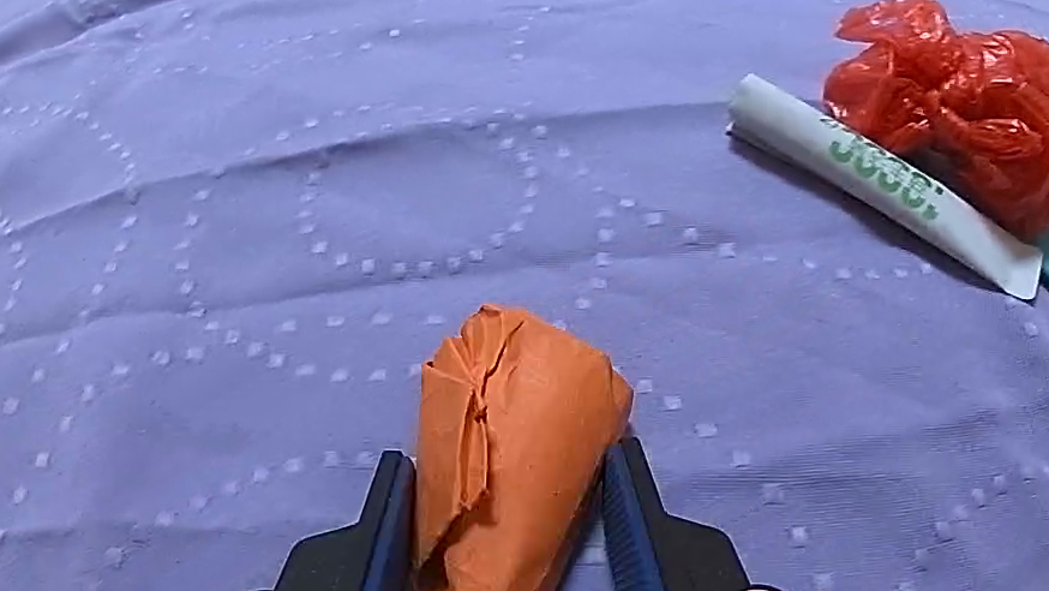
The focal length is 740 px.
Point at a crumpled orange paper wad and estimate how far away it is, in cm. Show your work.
Position in the image: (503, 463)
Endpoints: (416, 430), (589, 502)
Size in the image = sqrt((589 - 416)^2 + (502 - 430)^2) = 187 px
Actual size ≈ 3.0 cm
Depth = focal length * actual size / size in the image = 740 * 3.0 / 187 = 11.9 cm
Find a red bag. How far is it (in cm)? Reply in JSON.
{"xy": [959, 108], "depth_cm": 16.1}
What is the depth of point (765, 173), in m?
0.18
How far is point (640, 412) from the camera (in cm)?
13.9
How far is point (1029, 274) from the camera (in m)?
0.15
